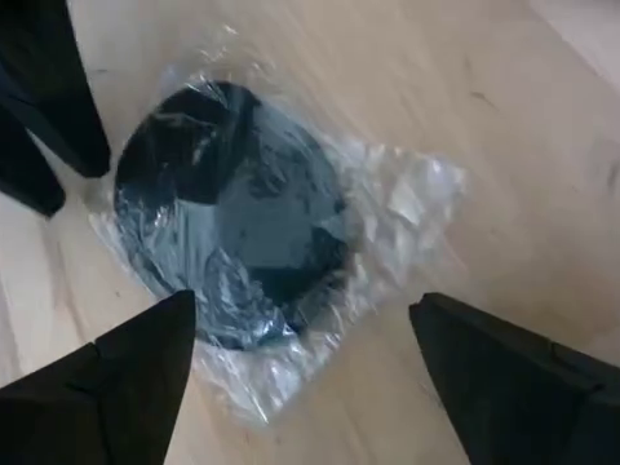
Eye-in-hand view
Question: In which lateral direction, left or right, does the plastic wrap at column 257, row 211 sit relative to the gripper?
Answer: left

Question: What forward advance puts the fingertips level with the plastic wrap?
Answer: 2.7 centimetres

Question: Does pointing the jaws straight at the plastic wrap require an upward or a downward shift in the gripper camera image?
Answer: up

